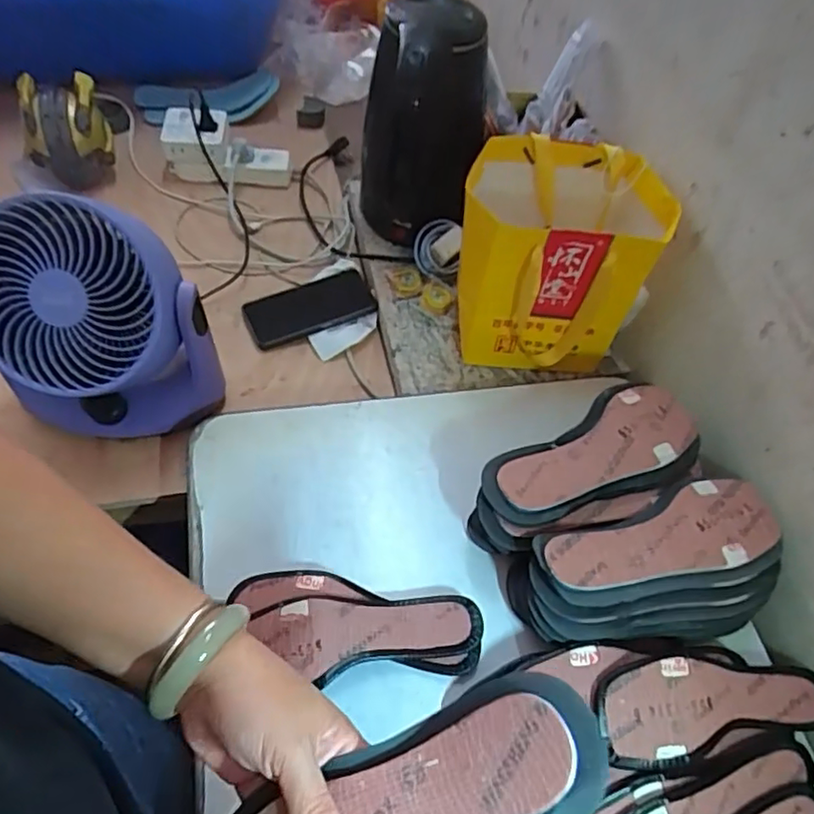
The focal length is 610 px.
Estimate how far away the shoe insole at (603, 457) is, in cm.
56.5
